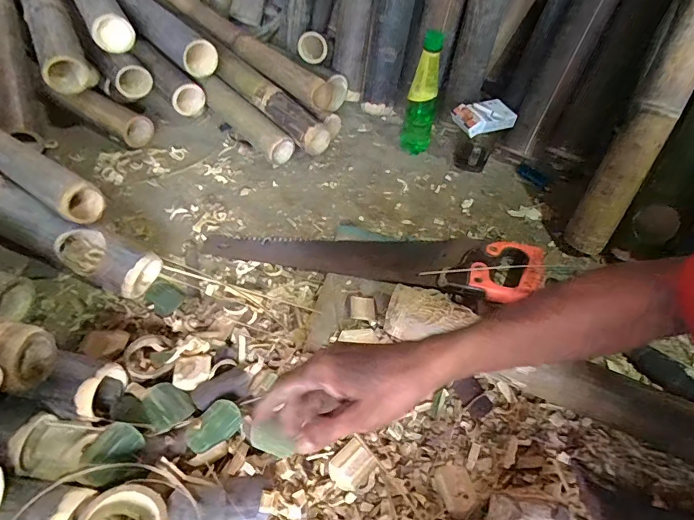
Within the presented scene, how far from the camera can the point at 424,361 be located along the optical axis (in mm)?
346

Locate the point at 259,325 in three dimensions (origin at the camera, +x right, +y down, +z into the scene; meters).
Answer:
(-0.116, 0.088, 0.581)

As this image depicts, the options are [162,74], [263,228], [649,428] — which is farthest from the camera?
[162,74]

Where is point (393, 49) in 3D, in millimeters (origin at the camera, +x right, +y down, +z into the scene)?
(89, -394, 792)

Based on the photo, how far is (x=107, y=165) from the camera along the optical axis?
0.767m

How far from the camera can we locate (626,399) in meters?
0.445

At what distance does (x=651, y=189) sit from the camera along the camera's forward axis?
570 mm

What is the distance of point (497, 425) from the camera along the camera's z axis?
0.493 metres

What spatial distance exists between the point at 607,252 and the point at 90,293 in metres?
0.757

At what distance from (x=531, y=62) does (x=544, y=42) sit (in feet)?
0.208

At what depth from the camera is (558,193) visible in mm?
757

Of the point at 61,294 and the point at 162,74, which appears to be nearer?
the point at 61,294

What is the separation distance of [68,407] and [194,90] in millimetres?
556

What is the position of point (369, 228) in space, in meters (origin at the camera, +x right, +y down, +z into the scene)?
(0.039, -0.051, 0.696)

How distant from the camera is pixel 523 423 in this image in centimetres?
49.5

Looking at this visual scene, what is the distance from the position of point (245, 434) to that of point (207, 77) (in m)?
0.636

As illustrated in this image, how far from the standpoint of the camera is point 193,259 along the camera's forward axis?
0.653 meters

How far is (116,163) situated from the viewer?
0.773 m

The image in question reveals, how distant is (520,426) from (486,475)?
74 mm

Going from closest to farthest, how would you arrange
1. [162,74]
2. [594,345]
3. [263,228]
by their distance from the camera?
1. [594,345]
2. [263,228]
3. [162,74]

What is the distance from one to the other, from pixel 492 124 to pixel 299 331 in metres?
0.473

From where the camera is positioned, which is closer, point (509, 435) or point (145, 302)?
point (509, 435)

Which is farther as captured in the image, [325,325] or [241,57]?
[241,57]
